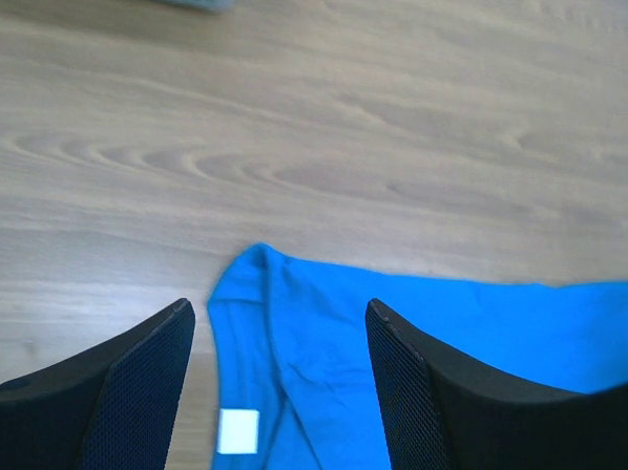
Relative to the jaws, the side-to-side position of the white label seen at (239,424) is 0.028 m to the left.
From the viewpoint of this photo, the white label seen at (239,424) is 0.258 m away.
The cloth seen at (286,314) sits 0.134 m from the gripper's fingertips.
